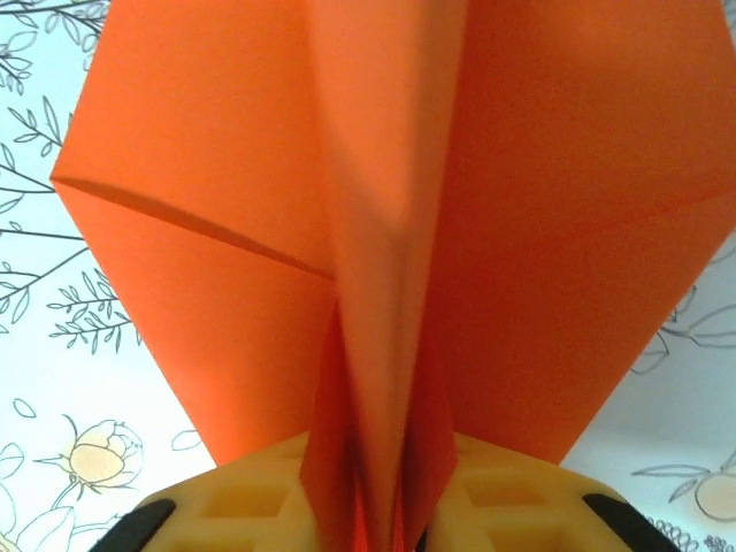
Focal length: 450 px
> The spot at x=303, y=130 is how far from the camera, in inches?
3.2 in.
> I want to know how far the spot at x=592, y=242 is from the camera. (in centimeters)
8.0 cm.
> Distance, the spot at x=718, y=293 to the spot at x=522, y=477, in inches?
2.1 in.
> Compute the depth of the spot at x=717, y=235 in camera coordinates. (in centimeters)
8.0 cm.
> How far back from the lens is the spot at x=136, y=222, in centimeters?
8.6 cm.
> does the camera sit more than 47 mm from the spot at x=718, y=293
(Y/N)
Y.
